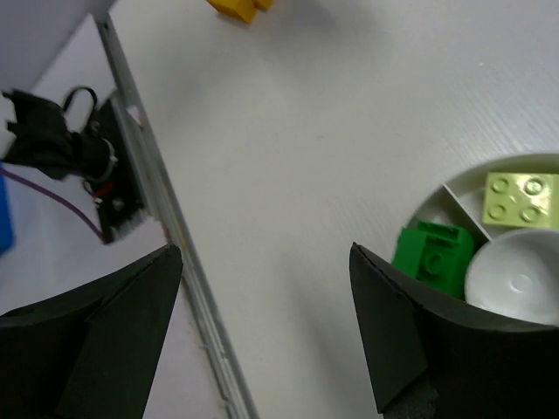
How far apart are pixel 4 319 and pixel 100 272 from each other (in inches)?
19.58

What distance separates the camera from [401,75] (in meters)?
0.317

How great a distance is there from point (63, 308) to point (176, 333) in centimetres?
37.1

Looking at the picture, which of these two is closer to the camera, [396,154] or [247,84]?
[396,154]

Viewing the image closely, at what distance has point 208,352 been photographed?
401 mm

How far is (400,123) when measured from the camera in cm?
31.3

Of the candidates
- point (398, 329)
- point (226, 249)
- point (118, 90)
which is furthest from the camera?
point (118, 90)

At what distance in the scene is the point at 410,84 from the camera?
0.313 m

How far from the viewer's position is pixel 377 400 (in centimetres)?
11.0

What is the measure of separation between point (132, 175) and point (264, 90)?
234 millimetres

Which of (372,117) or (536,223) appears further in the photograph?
(372,117)

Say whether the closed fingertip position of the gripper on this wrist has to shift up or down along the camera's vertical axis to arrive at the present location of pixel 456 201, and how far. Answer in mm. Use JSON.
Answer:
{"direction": "up", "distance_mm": 24}

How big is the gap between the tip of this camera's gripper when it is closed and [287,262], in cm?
21.1

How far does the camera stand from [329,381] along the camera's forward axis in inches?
12.64

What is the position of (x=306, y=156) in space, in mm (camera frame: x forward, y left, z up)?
(359, -28, 61)

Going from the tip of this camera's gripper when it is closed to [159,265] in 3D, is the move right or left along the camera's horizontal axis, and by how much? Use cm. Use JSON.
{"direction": "left", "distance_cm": 3.7}

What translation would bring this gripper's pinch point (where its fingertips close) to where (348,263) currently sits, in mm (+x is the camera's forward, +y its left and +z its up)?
(175, -71, -29)

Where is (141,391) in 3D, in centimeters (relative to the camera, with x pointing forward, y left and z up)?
(10.8, 4.4, -5.7)

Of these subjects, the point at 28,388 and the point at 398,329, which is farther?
the point at 398,329

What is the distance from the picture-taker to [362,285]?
0.130 meters

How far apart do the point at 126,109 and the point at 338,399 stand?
500 mm

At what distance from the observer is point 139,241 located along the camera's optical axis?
0.474 meters

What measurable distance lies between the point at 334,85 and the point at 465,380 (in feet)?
1.099

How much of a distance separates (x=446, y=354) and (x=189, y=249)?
39.5 cm

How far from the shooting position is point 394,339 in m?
0.094

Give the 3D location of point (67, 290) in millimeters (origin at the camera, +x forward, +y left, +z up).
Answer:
(552, 346, -123)

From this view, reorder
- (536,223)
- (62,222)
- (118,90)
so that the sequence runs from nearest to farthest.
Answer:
(536,223), (118,90), (62,222)
